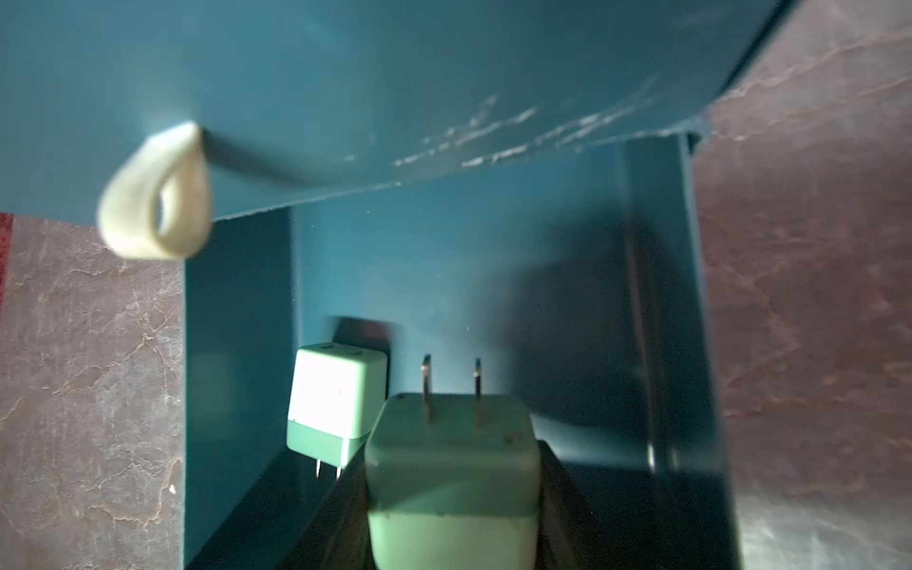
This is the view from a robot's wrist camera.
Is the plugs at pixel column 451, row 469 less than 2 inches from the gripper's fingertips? Yep
